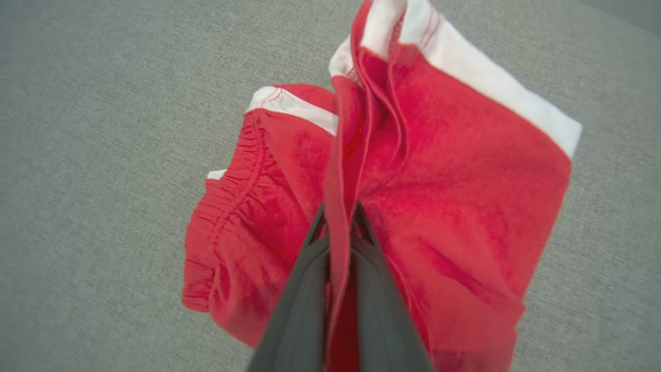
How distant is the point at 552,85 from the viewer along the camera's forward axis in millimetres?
171

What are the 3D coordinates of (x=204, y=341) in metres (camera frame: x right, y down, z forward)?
(-0.077, 0.096, 0.153)

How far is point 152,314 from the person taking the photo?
0.518 ft

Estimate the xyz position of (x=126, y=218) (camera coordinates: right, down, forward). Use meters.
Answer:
(-0.136, 0.023, 0.166)

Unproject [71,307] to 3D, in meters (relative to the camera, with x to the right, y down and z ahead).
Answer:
(-0.178, 0.084, 0.164)

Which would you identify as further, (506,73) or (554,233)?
(506,73)

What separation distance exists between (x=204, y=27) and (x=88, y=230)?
165mm

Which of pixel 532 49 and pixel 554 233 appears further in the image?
pixel 532 49

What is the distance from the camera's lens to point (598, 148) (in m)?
0.161

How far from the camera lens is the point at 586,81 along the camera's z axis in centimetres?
17.2

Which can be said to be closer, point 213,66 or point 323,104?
point 323,104

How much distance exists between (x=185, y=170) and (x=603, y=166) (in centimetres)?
27.3

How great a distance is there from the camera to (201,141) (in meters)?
0.169

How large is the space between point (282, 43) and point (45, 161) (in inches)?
7.66

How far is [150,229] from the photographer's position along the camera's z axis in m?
0.163

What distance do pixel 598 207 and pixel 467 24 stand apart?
15.1cm

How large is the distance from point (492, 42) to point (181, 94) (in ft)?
0.735

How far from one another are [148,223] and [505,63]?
266 millimetres

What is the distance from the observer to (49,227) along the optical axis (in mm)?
170

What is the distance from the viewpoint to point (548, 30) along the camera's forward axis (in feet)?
0.604

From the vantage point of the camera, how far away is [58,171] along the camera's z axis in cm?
17.4
